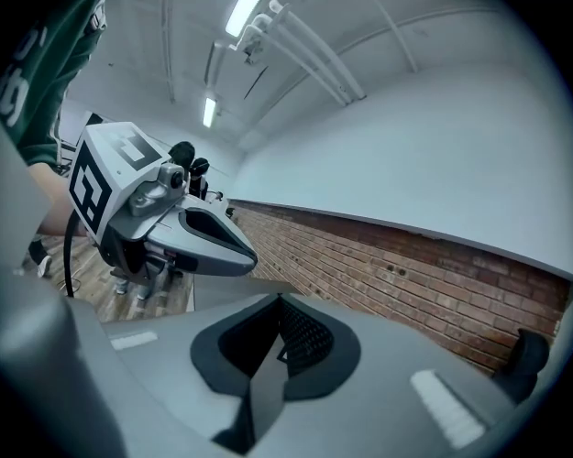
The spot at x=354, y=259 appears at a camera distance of 87 cm.
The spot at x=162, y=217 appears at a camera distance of 10 cm.
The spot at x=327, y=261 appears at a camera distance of 102 cm.
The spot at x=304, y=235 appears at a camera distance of 131 cm.
